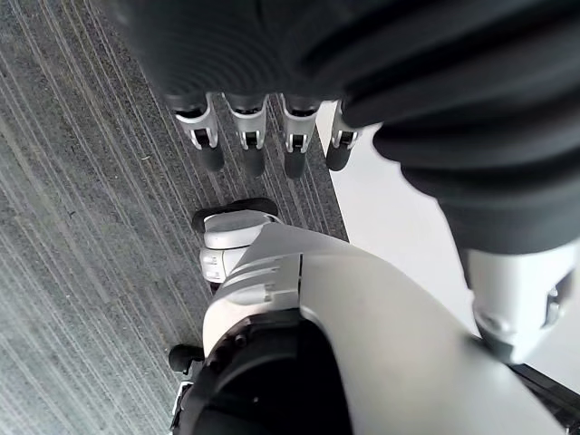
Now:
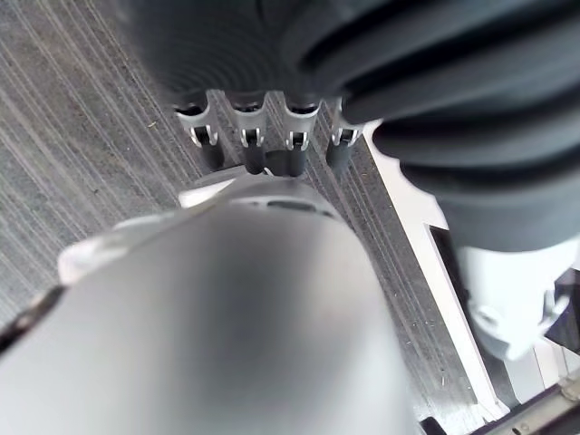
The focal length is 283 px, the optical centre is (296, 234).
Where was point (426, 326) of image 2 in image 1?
hidden
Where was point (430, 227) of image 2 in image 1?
hidden
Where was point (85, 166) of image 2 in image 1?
[66, 187]
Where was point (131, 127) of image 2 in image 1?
[123, 157]
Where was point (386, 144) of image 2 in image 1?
on the gripper
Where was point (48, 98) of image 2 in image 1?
[40, 115]
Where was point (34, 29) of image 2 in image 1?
[39, 47]
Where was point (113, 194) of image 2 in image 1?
[90, 218]
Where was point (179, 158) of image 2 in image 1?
[167, 192]
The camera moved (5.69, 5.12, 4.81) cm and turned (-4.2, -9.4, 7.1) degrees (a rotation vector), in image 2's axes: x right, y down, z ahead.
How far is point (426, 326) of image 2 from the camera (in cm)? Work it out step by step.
Match in image 1: hidden, so can't triangulate
Estimated depth ≈ 79.3 cm
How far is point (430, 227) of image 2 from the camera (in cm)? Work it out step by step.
Match in image 1: hidden, so can't triangulate
Estimated depth ≈ 62.0 cm
